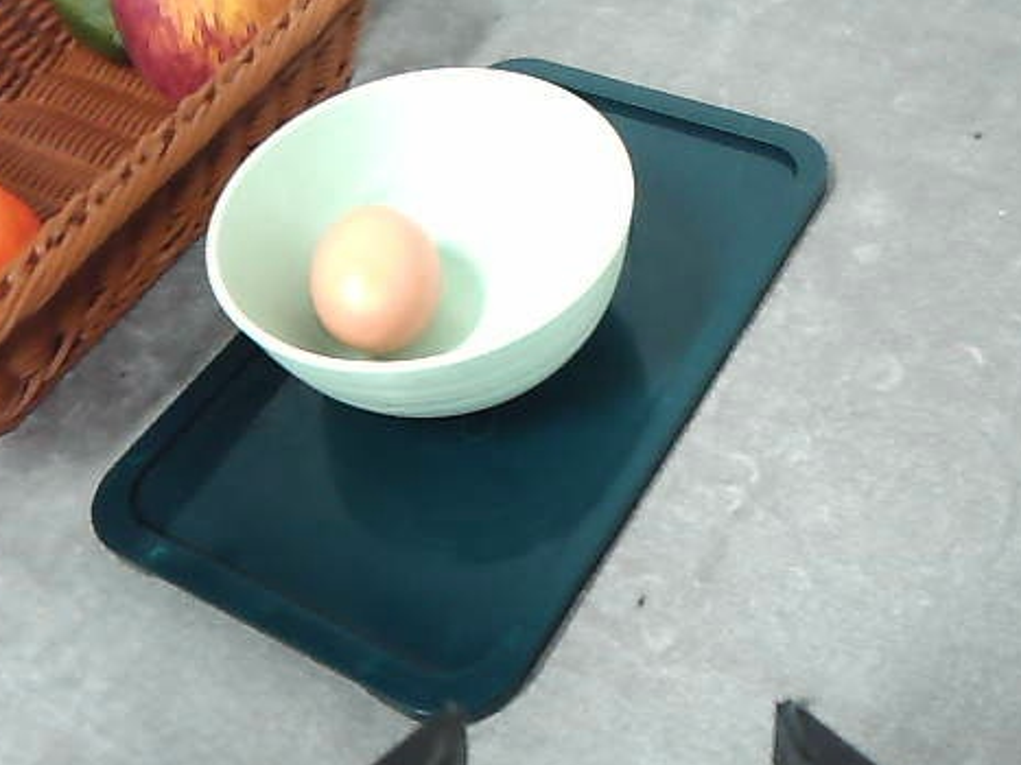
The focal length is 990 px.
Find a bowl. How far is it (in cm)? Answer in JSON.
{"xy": [517, 175], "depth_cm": 33.9}
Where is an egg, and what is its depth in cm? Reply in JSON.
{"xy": [374, 267], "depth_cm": 31.3}
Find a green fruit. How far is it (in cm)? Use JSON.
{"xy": [88, 27], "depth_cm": 40.9}
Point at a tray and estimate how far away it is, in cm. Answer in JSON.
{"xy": [418, 551], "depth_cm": 31.1}
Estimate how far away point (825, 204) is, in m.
0.38
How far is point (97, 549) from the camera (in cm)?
32.6
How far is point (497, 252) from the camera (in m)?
0.35
